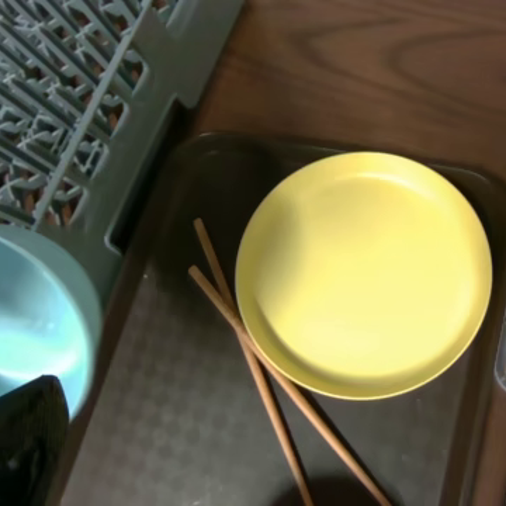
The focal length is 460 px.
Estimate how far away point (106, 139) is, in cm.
36.3
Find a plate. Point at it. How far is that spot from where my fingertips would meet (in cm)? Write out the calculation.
Where the fingertips would meet: pixel (284, 418), depth ≈ 9.5 cm
Plate: pixel (366, 264), depth ≈ 35.0 cm
Ahead = object depth - fingertip depth = 35.0 - 9.5 = 25.5 cm
Right of the fingertips ≈ 6.2 cm
Down from the fingertips ≈ -2.4 cm
Distance = √(ahead² + right² + down²) = √(25.5² + 6.2² + (-2.4)²) = 26.4 cm
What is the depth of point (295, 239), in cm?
37.0
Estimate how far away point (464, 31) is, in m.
0.391
